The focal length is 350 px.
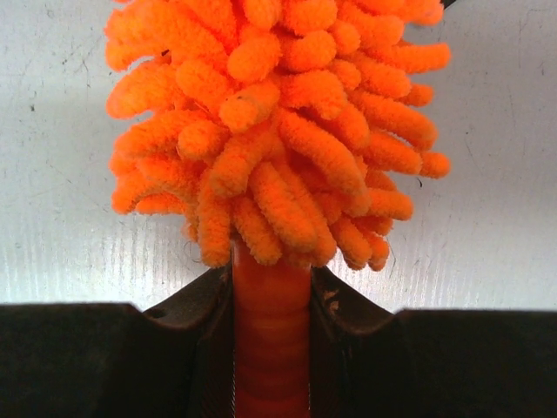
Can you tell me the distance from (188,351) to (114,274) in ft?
0.498

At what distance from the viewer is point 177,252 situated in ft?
0.611

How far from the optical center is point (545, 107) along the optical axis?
0.184 meters

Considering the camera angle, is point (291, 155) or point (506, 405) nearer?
point (506, 405)

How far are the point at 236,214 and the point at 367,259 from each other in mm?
39

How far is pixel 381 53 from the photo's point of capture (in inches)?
3.62

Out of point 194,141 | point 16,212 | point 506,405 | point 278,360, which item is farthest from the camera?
point 16,212

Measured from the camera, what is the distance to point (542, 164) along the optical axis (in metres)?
0.189

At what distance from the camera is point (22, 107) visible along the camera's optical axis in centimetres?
16.9

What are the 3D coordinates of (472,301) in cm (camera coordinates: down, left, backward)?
(5.3, -11.5, -20.2)

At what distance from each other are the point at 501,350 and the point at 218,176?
0.059 m

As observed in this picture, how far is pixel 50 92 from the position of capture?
0.553ft

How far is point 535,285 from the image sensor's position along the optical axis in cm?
20.2

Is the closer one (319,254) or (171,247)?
(319,254)

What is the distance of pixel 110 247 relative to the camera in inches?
7.24

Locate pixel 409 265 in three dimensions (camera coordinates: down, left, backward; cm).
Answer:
(3.0, -7.5, -19.6)

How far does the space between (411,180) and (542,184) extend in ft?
0.249

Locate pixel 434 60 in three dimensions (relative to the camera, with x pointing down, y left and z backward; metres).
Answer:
(-0.043, -0.045, -0.097)

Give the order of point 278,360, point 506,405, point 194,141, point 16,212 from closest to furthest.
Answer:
point 506,405, point 194,141, point 278,360, point 16,212

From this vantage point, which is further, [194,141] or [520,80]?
[520,80]

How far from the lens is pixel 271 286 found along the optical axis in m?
0.095

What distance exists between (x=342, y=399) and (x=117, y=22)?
3.72 inches

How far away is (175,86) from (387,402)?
7.5cm
